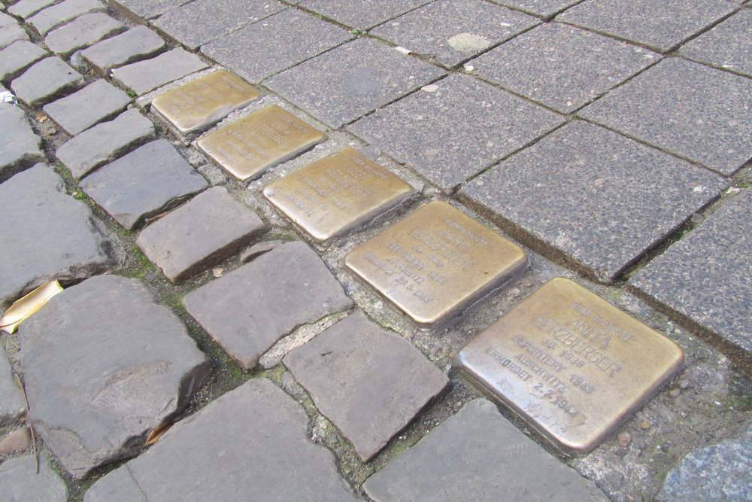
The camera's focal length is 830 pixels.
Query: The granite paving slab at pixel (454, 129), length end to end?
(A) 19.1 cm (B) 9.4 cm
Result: A
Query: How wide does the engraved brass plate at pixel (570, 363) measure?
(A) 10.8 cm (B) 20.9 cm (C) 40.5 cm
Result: A
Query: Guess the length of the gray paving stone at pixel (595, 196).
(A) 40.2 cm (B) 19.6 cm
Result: B
